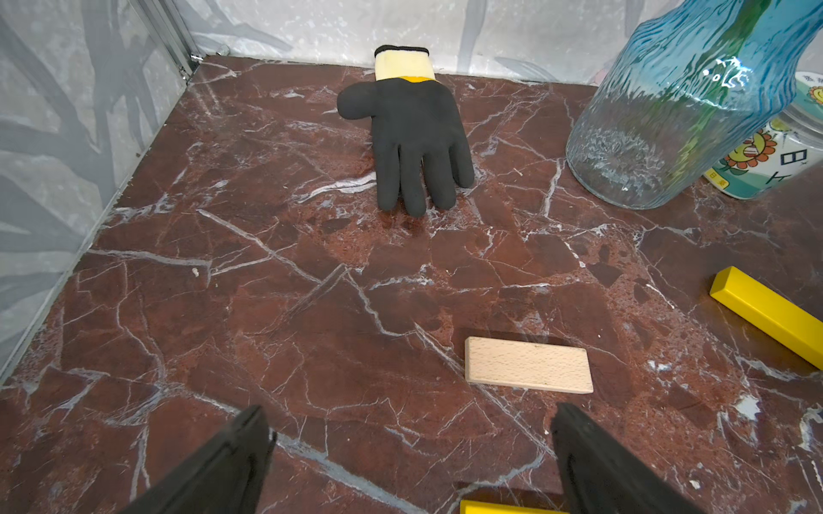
Q1. what's the forward distance to the yellow block at (738,291) from the fingertips along the gripper's axis
I need it in centimetres.
A1. 14.4

Q2. The yellow block at (738,291), left or right of the fingertips, and how much (centimetres)? Use signs: + is right.
A2. 28.2

